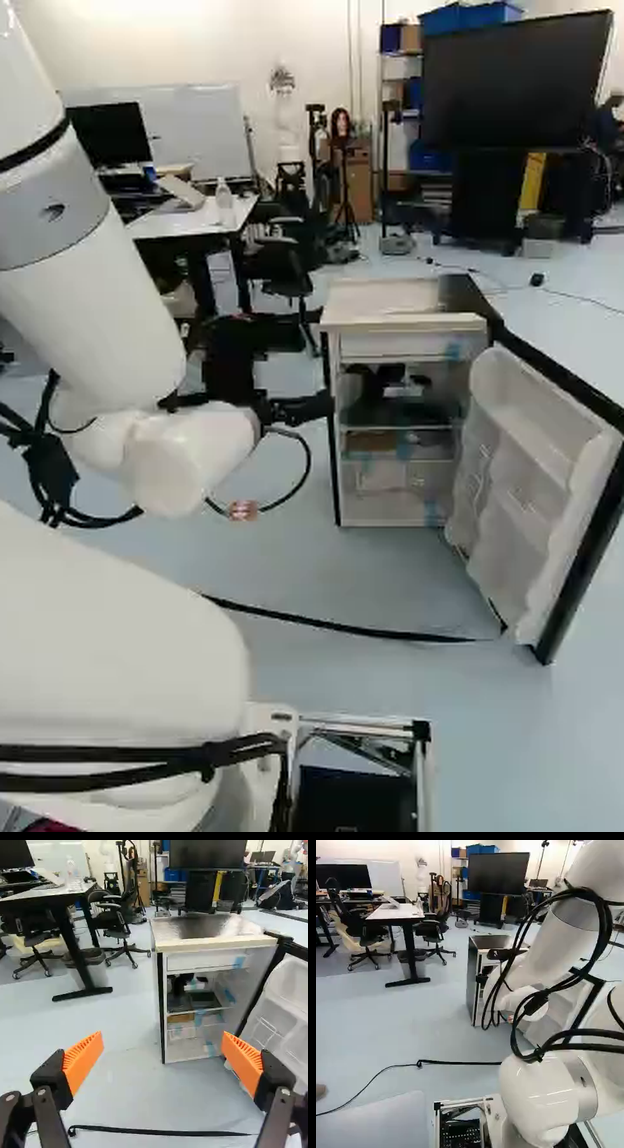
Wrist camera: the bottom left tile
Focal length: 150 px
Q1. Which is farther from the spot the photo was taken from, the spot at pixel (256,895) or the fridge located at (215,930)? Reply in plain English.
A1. I'd go with the spot at pixel (256,895).

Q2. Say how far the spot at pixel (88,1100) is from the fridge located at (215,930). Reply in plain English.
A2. Somewhere around 42.7 inches.

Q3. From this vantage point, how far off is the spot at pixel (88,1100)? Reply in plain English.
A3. It's roughly 33.9 inches from the lens.

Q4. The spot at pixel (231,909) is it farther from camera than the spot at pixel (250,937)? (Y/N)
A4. Y

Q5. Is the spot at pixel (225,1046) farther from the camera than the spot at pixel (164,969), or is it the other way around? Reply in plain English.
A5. the spot at pixel (164,969)

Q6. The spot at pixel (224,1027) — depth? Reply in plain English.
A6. Roughly 36.4 inches from the viewpoint.

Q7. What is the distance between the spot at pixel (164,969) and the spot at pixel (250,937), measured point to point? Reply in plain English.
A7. Straight line: 12.9 inches.

